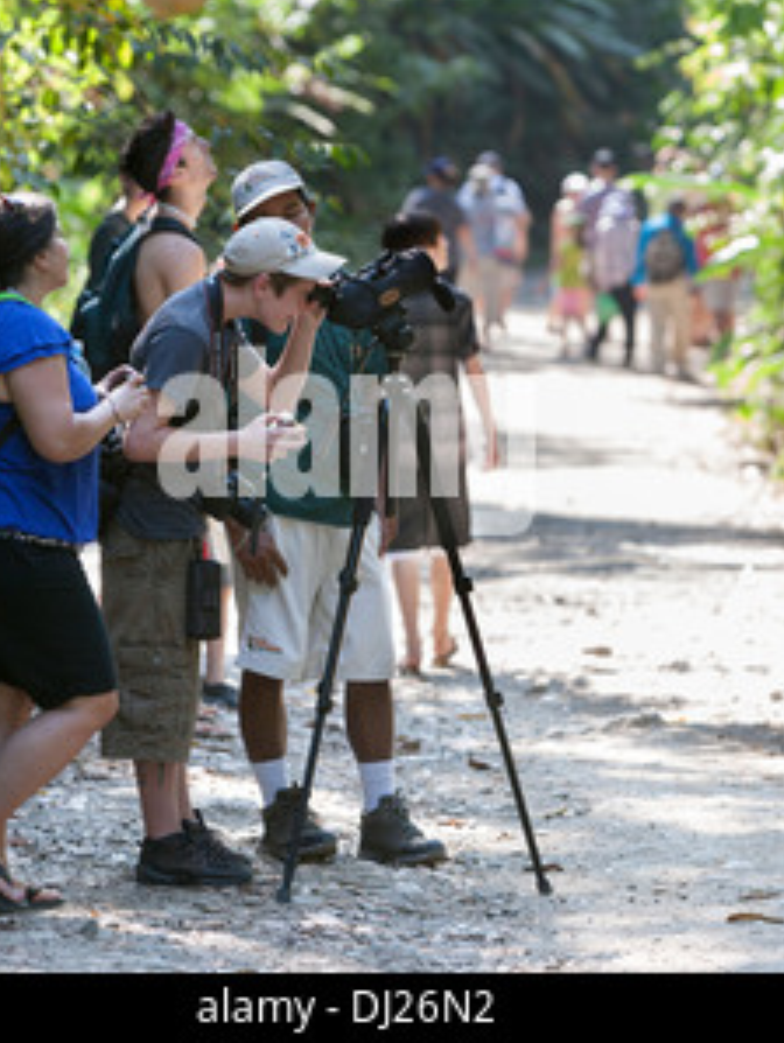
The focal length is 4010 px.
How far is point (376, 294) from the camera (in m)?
10.546
